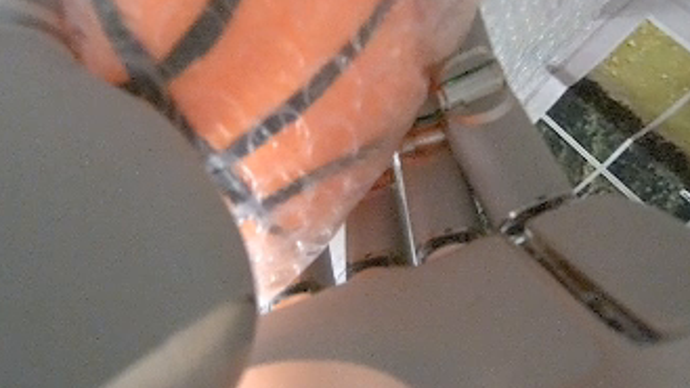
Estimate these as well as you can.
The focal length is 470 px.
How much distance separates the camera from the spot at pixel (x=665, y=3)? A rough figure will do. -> About 46 centimeters
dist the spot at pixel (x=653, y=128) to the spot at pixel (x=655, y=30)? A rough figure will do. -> About 9 centimeters
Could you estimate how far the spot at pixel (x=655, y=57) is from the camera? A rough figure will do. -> About 46 centimeters
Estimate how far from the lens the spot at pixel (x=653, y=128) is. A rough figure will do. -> About 45 centimeters
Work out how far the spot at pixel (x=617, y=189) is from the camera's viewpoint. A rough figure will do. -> About 44 centimeters
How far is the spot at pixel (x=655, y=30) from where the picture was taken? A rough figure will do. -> About 46 centimeters
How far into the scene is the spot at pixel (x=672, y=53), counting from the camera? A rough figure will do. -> About 45 centimeters
